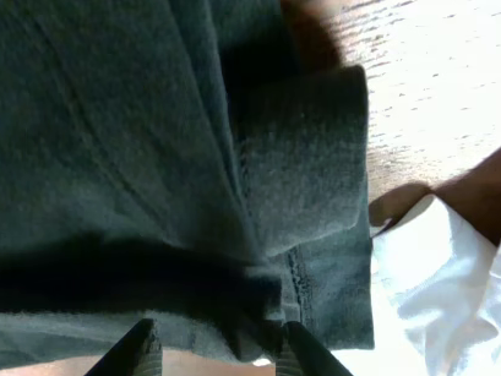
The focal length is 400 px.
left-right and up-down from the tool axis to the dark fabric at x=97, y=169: Left by 24 mm, up by 42 mm
